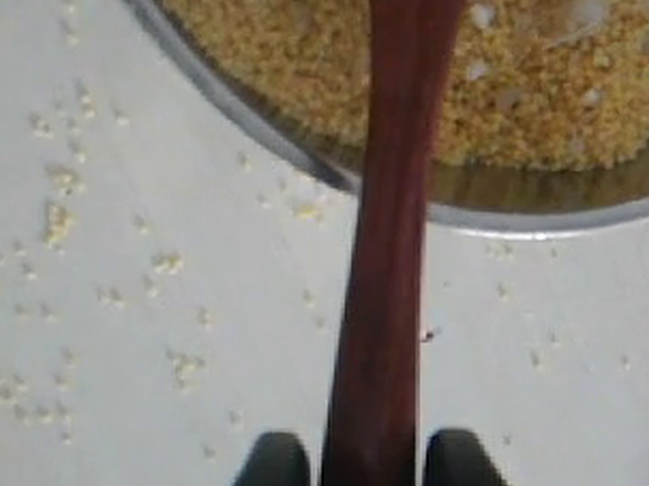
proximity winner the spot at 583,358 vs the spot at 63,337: The spot at 63,337.
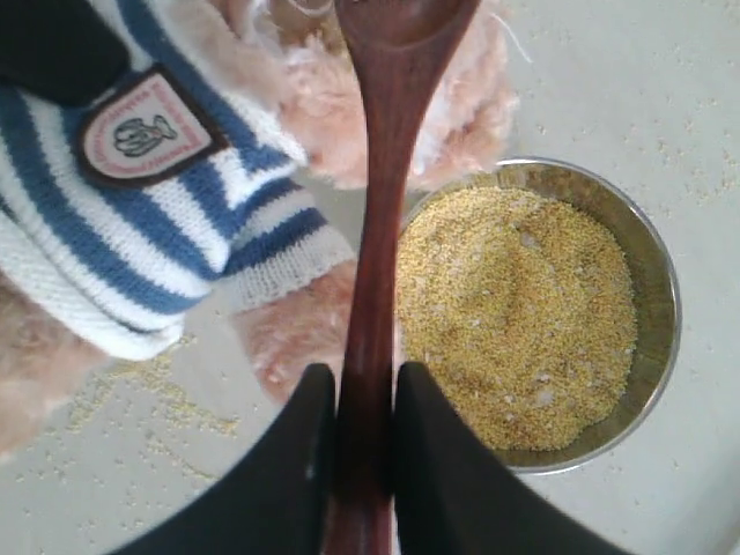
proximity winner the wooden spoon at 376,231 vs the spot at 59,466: The wooden spoon at 376,231.
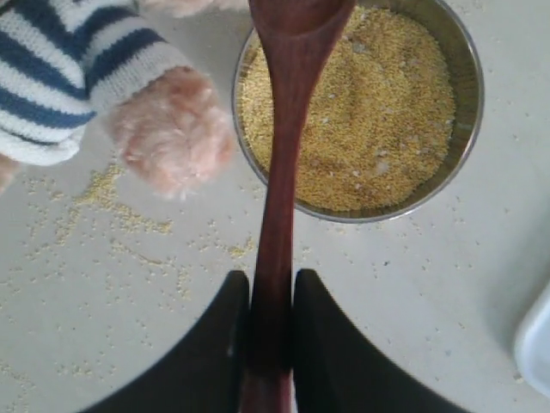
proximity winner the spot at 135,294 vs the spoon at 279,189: The spoon at 279,189.
